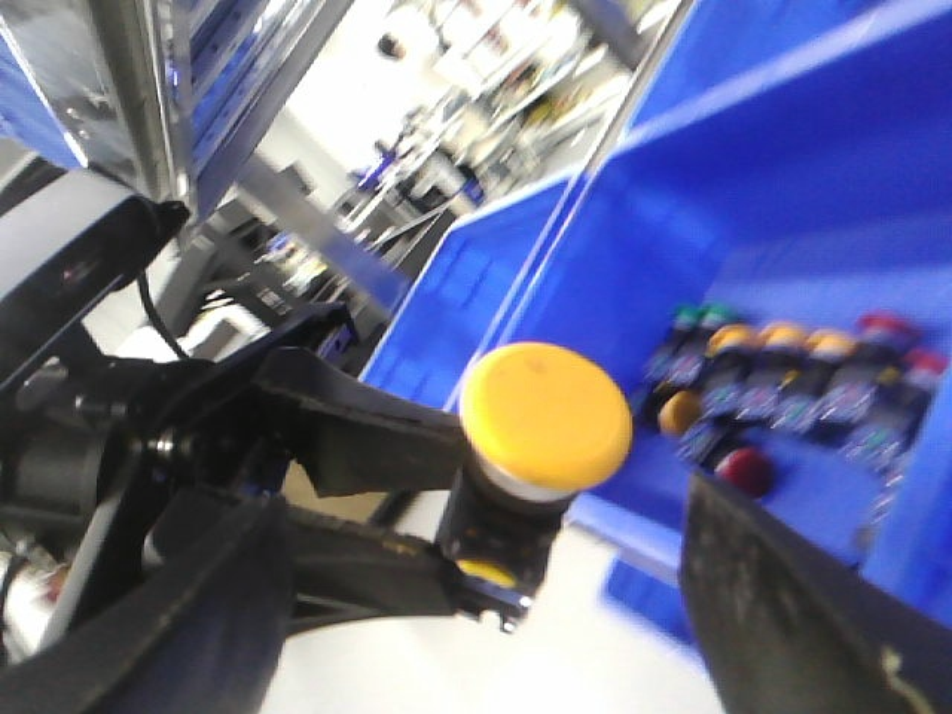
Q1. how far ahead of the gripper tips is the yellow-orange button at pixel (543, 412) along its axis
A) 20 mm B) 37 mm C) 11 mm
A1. B) 37 mm

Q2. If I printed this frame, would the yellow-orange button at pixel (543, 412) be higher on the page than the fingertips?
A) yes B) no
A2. A) yes

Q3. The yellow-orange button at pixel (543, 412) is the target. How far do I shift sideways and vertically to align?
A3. right: 13 mm and up: 4 mm

